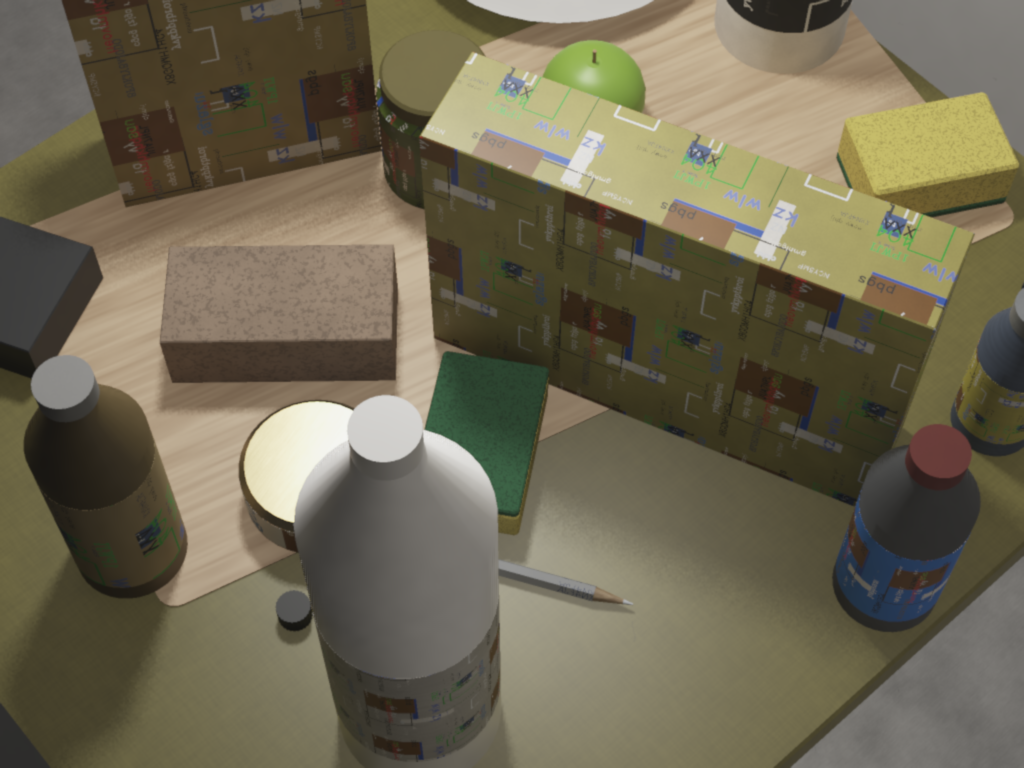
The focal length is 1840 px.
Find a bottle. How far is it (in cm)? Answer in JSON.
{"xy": [103, 481], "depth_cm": 91.4}
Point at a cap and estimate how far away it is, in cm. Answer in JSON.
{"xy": [294, 610], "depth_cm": 101.0}
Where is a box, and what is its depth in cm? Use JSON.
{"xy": [280, 313], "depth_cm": 106.5}
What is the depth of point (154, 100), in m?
1.084
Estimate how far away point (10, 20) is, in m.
2.201
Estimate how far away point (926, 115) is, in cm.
114.7
